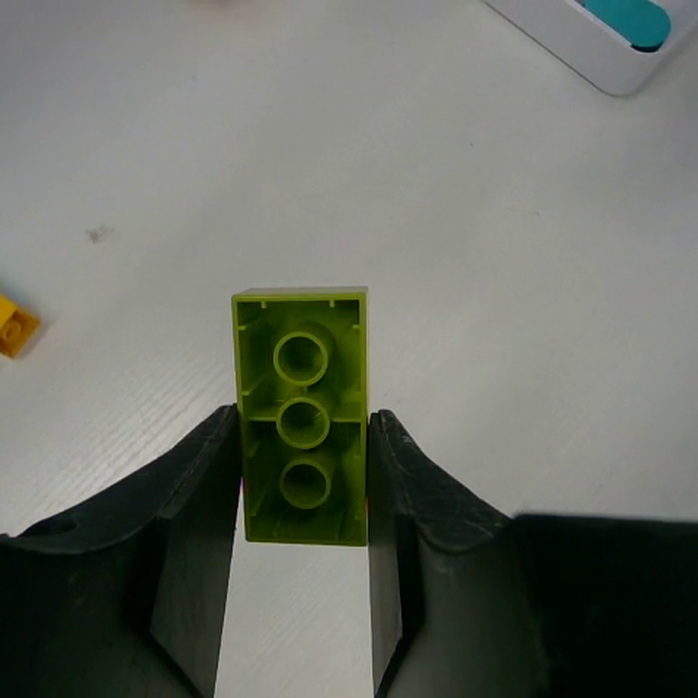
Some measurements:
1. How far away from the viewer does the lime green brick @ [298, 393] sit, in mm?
140
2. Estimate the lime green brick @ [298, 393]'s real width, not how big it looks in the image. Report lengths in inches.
1.2
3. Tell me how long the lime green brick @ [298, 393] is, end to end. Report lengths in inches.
2.4
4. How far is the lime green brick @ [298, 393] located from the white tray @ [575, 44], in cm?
39.7
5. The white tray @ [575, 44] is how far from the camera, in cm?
40.1
